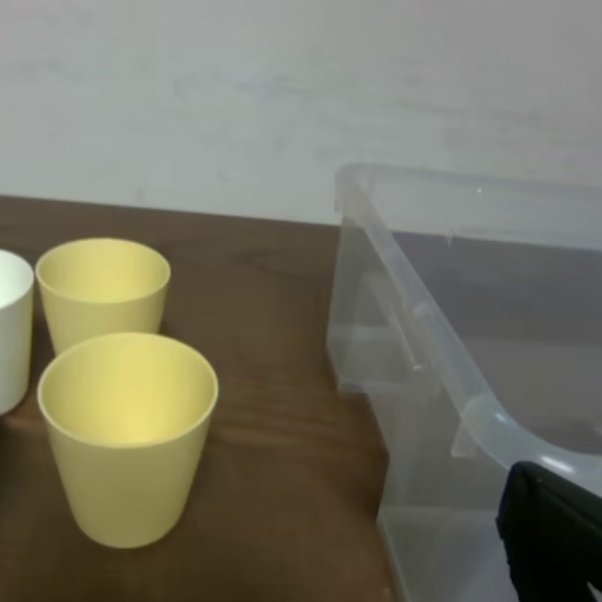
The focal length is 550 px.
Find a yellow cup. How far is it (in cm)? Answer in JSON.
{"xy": [129, 385], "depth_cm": 27.2}
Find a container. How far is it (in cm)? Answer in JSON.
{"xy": [545, 325], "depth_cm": 44.6}
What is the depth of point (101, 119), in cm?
55.1
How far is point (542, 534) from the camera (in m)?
0.083
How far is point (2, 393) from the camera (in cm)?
31.1
